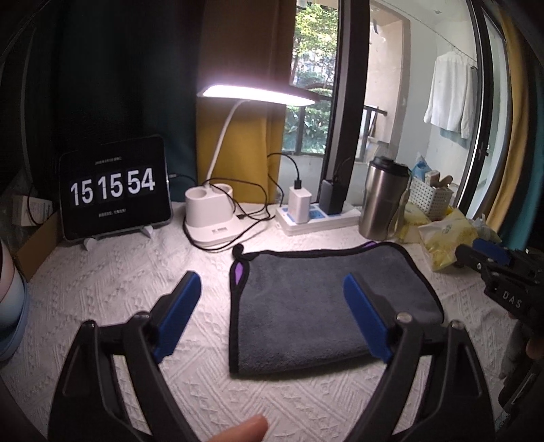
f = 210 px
* **farther from viewpoint the tablet clock near (114, 194) vs the grey towel near (316, 299):** The tablet clock
* **measured depth of the steel tumbler near (383, 204):** 13.9 inches
* **nearer of the lit desk lamp near (213, 218) and the spot at (346, 319):** The spot at (346, 319)
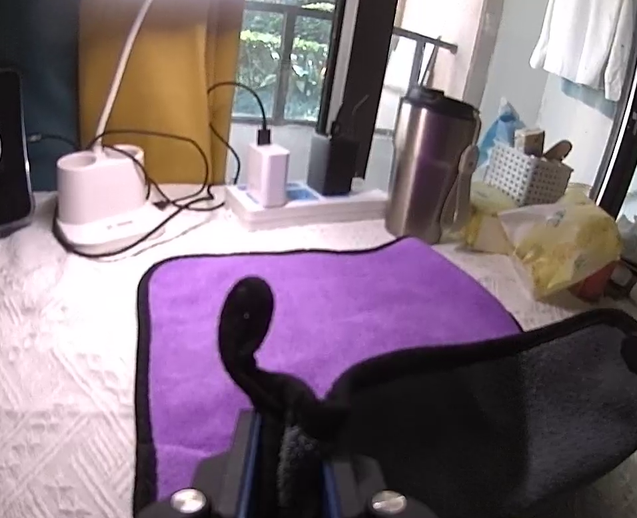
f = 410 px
* **farther from viewpoint the towel near (326, 306) vs the spot at (382, 373):** The towel near (326, 306)
* **measured depth of the lit desk lamp near (101, 192):** 13.8 inches
* **nearer of the spot at (597, 92) and the spot at (324, 199):** The spot at (324, 199)
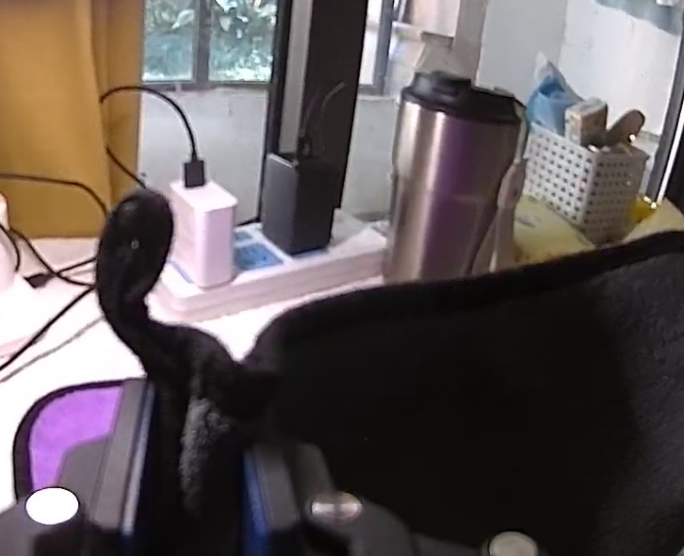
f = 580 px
* **farther from viewpoint the spot at (82, 339) vs the towel near (523, 400):** The spot at (82, 339)
* **measured depth of the spot at (291, 127):** 22.3 inches
* **nearer of the spot at (423, 441) and the spot at (515, 352):** The spot at (423, 441)
